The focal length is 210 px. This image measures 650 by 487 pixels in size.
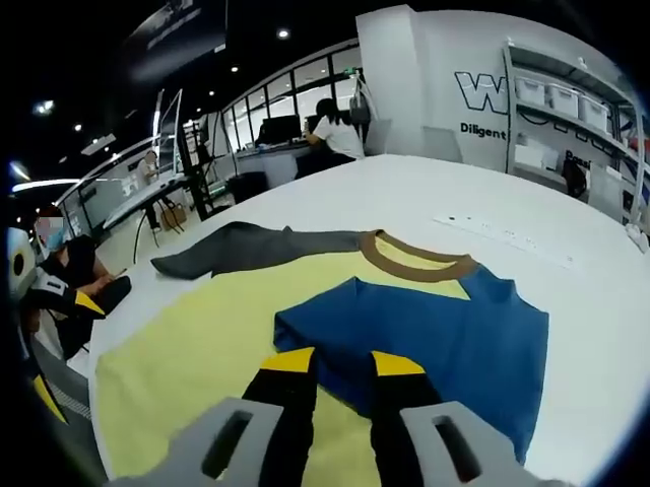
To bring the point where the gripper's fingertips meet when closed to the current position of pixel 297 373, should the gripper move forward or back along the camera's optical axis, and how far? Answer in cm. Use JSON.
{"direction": "back", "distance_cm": 4.7}

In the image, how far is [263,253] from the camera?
10.90 inches

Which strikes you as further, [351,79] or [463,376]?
[351,79]

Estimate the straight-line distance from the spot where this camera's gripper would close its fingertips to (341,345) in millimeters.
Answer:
17

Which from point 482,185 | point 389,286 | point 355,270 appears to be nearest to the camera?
point 389,286

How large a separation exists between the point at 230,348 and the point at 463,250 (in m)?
0.282

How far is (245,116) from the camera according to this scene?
4.270 meters

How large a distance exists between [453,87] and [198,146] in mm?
3104

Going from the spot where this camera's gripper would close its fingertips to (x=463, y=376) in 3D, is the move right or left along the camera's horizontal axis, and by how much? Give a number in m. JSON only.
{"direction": "right", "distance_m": 0.076}

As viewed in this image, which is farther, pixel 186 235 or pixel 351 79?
pixel 351 79

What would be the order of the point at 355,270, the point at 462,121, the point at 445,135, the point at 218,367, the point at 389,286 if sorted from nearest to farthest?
the point at 218,367 → the point at 389,286 → the point at 355,270 → the point at 445,135 → the point at 462,121

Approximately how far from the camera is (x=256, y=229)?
32.9cm

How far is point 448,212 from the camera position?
0.334 metres

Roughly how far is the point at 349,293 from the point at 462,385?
4.89 inches

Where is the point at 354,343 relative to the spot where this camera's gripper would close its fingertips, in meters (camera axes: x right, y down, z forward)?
(0.002, 0.008, 0.014)

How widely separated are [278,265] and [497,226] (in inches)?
13.42

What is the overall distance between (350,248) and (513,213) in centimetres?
34.6

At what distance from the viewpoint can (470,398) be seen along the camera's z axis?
0.312ft

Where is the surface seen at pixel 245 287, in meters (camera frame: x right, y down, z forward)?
(-0.102, 0.038, 0.223)

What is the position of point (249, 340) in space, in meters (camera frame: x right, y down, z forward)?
(-0.075, 0.075, 0.163)

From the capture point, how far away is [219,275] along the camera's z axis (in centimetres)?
24.7

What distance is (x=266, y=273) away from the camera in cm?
24.2

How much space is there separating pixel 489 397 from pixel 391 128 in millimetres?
1929

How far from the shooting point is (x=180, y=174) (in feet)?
1.388

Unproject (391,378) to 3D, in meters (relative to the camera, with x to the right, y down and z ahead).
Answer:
(0.024, 0.055, 0.080)

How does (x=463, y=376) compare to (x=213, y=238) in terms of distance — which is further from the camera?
(x=213, y=238)

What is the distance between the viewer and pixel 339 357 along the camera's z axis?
0.133 m
